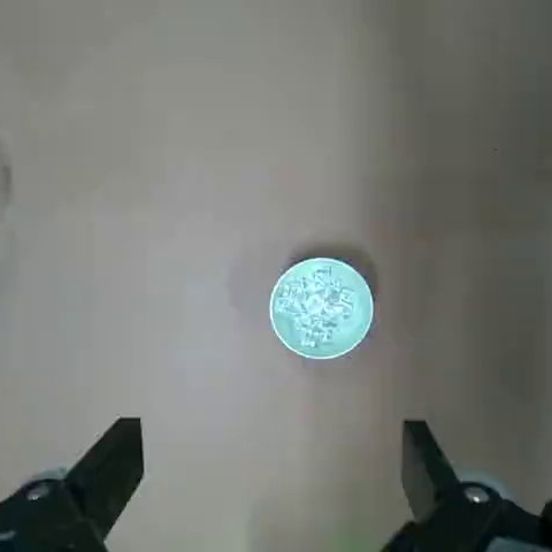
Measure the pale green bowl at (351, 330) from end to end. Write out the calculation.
Physical size ≈ 13.8 cm
Endpoints: (269, 308), (373, 308)
Apparent size = 373 − 269 = 104 px
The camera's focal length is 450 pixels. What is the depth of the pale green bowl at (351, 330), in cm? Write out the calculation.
Distance from the camera = focal length × physical size / apparent size = 450 × 13.8 / 104 = 59.7 cm
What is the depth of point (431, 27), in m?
0.580
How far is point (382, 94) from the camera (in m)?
0.593
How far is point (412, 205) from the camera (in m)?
0.615
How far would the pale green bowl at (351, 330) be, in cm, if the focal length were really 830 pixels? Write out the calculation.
Distance from the camera = focal length × physical size / apparent size = 830 × 13.8 / 104 = 110.1 cm
